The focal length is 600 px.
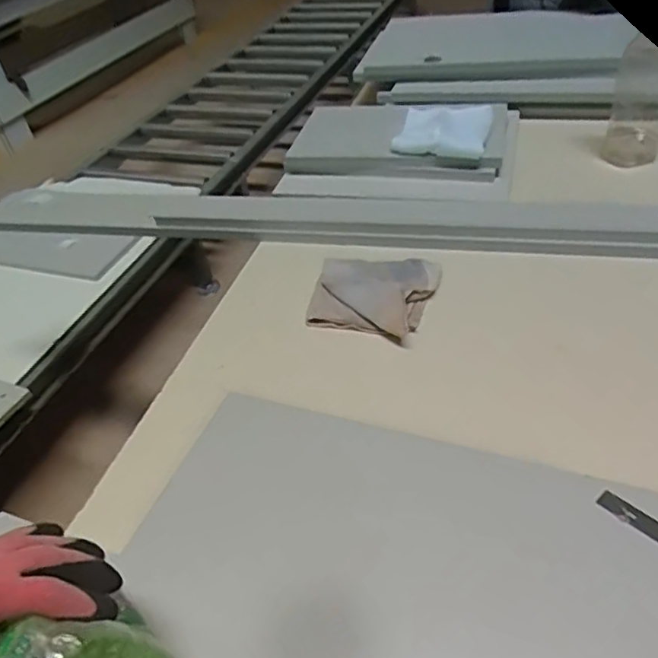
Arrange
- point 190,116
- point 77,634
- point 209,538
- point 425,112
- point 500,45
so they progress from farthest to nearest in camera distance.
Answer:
1. point 190,116
2. point 500,45
3. point 425,112
4. point 209,538
5. point 77,634

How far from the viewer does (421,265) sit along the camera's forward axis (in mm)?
785

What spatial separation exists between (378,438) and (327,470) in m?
0.063

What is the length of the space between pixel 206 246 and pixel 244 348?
160.0 cm

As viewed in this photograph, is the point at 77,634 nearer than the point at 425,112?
Yes

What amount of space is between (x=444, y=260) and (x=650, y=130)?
42.2 centimetres

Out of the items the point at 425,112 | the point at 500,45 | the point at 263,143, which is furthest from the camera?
the point at 263,143

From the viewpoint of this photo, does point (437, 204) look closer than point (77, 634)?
No

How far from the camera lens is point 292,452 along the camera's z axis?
62.2 centimetres

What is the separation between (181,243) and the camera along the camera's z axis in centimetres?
183.0

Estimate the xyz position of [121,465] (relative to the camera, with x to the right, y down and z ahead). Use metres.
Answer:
(-0.216, 0.142, 0.619)

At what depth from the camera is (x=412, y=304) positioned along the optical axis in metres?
0.740

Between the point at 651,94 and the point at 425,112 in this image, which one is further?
the point at 425,112

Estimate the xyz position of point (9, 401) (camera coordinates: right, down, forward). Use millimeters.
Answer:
(-703, 159, 1312)

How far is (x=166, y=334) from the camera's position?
1.862 meters

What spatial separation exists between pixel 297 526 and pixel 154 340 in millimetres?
1319

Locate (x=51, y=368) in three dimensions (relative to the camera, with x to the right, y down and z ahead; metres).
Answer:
(-0.676, 0.096, 1.450)

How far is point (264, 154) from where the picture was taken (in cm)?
254.4

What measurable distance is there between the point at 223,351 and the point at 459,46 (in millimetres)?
1169

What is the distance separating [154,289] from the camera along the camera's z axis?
176.2cm

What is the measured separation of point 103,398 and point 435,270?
4.138ft

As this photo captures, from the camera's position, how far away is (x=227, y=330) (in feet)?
2.434

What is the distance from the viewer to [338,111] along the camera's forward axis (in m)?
1.148
